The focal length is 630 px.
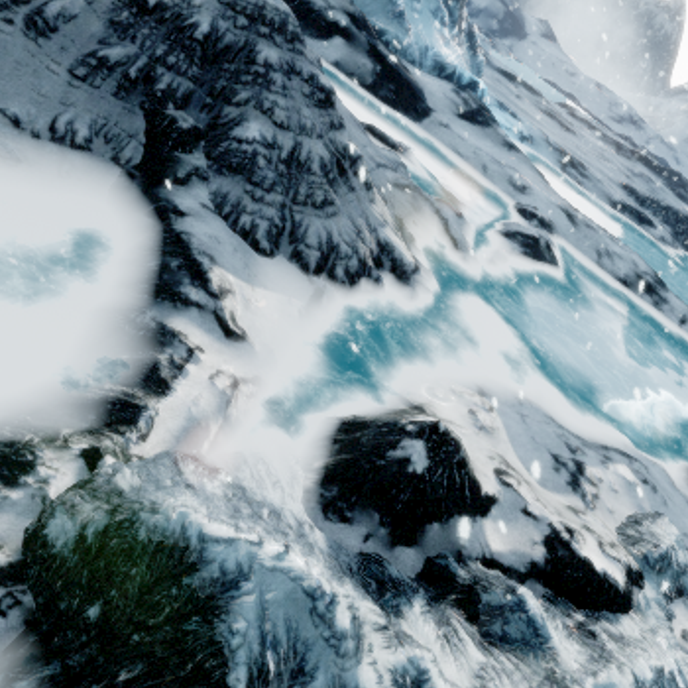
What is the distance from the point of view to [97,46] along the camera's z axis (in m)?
5.35

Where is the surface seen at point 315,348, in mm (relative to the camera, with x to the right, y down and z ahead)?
(-229, 26, 5107)

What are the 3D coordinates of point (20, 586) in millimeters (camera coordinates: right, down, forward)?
(-1202, 895, 2424)

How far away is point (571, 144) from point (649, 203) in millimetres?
3810

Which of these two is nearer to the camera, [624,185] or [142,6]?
[142,6]

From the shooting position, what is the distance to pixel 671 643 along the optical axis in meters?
4.15

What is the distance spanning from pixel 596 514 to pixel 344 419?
2225 millimetres

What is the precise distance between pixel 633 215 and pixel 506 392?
16724 millimetres

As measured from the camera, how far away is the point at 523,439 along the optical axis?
5.44m

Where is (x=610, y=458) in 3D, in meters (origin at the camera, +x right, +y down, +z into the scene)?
(2.53, 1.07, 6.02)

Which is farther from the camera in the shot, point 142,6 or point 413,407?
point 142,6

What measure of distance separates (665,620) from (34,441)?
13.5ft

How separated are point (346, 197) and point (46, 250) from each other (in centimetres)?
312

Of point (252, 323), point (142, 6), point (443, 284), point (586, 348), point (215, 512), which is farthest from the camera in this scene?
point (586, 348)

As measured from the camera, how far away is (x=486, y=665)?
121 inches

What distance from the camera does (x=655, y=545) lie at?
16.0ft

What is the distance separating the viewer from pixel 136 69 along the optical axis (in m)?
5.32

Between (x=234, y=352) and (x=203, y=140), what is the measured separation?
2.27m

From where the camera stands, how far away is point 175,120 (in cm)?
531

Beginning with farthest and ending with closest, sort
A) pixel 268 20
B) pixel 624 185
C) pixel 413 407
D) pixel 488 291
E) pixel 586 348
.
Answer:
pixel 624 185, pixel 586 348, pixel 488 291, pixel 268 20, pixel 413 407

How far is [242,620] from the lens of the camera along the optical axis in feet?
8.20

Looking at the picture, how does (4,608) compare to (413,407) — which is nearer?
(4,608)

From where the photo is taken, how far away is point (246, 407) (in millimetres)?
4043
